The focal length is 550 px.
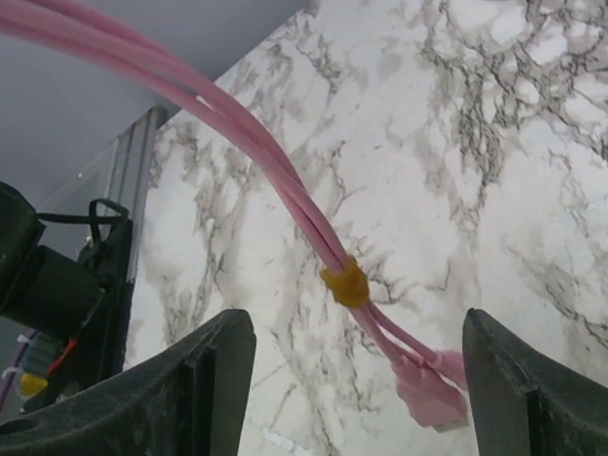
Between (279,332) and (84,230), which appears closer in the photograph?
(279,332)

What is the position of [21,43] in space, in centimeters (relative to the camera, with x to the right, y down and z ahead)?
(-29.6, -19.6, 62.7)

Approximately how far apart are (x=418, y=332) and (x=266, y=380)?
3.87 inches

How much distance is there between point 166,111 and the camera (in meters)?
0.690

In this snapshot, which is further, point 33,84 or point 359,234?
point 33,84

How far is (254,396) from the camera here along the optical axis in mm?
307

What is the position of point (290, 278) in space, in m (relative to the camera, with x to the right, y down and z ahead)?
(-0.007, 0.031, 0.342)

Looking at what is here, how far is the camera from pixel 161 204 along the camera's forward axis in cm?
53.1

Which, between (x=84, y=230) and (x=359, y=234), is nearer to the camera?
(x=359, y=234)

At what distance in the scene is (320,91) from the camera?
445 millimetres

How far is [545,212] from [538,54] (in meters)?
0.112

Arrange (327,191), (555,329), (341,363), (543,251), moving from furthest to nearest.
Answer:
(327,191) → (341,363) → (543,251) → (555,329)

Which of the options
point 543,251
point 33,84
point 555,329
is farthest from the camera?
point 33,84

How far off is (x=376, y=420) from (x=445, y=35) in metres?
0.264

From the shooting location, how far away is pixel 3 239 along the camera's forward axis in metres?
0.411

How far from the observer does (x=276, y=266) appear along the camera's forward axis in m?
0.358

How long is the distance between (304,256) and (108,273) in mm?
234

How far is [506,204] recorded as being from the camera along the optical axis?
260 mm

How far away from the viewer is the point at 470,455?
20.6cm

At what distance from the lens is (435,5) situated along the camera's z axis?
1.321ft

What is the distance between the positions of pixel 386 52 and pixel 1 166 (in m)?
0.536

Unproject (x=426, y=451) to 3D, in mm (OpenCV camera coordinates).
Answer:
(51, 94, 219)

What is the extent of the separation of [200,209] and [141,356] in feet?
0.426
